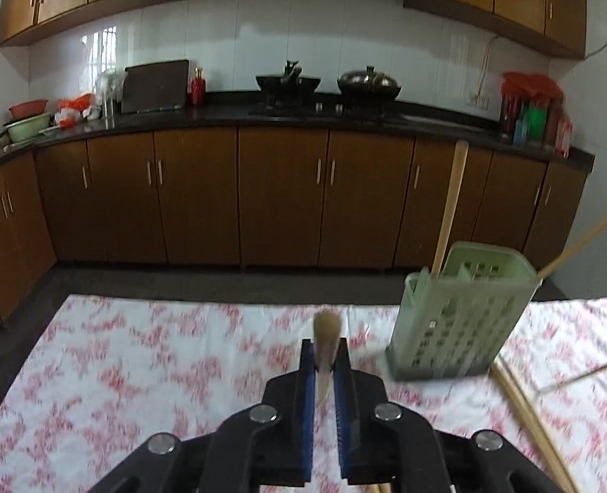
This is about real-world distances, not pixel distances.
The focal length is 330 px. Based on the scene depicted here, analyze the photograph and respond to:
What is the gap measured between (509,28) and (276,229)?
179.8cm

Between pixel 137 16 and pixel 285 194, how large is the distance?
1540 millimetres

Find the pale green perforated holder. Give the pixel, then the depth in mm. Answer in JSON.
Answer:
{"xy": [460, 332], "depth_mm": 297}

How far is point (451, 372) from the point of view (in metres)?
0.330

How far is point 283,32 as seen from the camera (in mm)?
1589

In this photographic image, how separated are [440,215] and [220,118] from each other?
44.07 inches

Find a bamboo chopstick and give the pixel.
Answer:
(326,338)

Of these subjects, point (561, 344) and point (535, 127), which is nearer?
point (561, 344)

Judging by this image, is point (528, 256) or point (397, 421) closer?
point (397, 421)

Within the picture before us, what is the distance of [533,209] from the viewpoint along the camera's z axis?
1493mm

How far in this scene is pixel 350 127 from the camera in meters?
1.321

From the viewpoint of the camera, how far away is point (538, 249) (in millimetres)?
1615

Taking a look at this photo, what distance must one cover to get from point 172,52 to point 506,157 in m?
1.934

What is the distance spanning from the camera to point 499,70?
1.654 m

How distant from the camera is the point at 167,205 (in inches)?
57.05

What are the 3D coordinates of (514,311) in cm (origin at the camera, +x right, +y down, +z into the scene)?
(21.7, 6.4, 28.4)

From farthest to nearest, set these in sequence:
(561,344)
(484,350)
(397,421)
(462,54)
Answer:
(462,54) → (561,344) → (484,350) → (397,421)

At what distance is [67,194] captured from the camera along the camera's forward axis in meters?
1.384

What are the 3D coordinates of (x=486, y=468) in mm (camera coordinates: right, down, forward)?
(41, 49, 52)
